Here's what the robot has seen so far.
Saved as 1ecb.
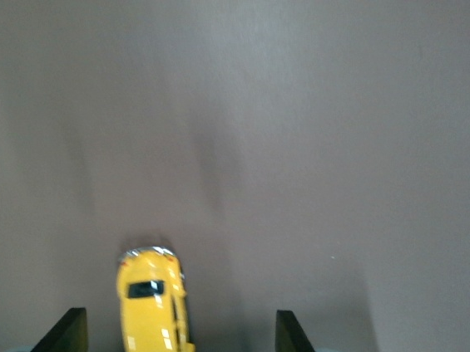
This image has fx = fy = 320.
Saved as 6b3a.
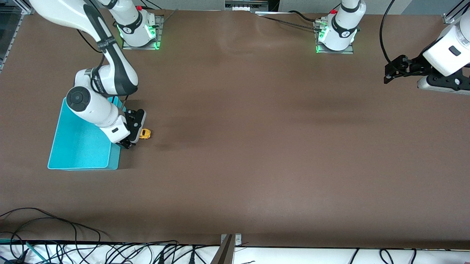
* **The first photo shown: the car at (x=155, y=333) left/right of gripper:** Left.
